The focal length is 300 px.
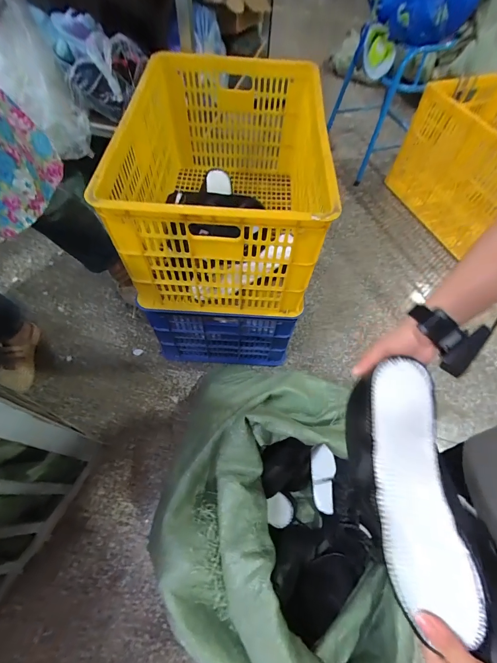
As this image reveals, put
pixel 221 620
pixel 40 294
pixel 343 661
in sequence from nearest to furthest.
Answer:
pixel 221 620
pixel 343 661
pixel 40 294

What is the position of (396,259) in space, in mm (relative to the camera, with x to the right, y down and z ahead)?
(615, -301, 1256)

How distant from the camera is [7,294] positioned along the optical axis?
1.114m

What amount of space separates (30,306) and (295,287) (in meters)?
0.984

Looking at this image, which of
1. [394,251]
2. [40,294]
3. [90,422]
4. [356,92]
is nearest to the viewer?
[90,422]

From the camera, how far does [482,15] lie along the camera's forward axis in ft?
4.757

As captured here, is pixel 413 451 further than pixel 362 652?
No

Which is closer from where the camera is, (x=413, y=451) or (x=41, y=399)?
(x=413, y=451)

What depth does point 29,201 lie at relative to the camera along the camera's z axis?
570 millimetres

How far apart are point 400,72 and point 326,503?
4.794 ft

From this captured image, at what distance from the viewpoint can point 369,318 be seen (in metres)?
1.108

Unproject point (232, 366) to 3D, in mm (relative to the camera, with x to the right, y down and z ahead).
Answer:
(-54, 113, 982)

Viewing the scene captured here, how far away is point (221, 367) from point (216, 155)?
0.703 meters

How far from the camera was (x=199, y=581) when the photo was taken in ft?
1.719

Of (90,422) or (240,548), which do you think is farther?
(90,422)

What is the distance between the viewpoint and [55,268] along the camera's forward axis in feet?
3.934

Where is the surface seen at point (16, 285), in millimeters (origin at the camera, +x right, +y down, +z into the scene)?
(-861, -171, 1122)

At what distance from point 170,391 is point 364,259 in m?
0.927

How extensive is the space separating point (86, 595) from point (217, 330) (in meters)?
0.684

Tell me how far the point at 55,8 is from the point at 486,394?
1.761 m

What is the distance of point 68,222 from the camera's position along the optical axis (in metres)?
0.775

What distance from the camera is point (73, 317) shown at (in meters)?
1.076

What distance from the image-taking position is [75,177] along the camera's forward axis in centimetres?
149.4
